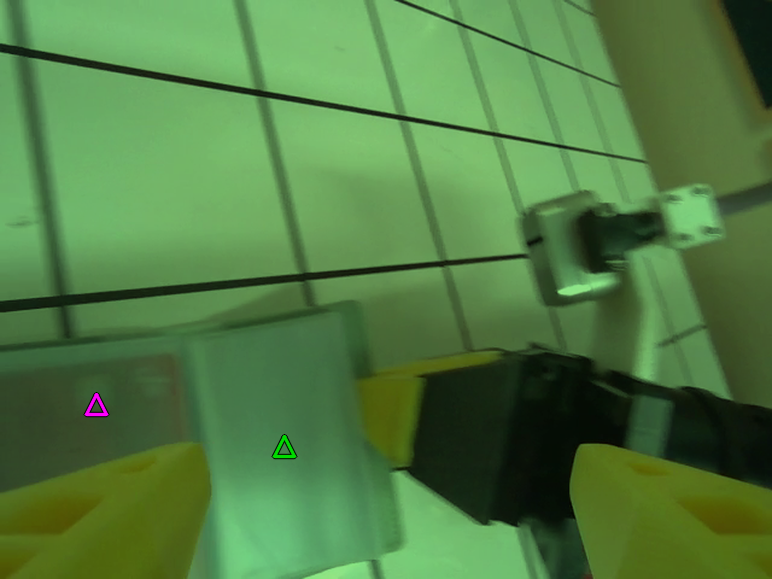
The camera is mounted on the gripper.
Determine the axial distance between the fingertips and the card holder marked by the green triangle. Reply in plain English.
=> To be level with the card holder marked by the green triangle, the gripper must still advance 7.2cm.
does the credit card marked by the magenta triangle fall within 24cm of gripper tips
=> Yes
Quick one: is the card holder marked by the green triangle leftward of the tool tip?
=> Yes
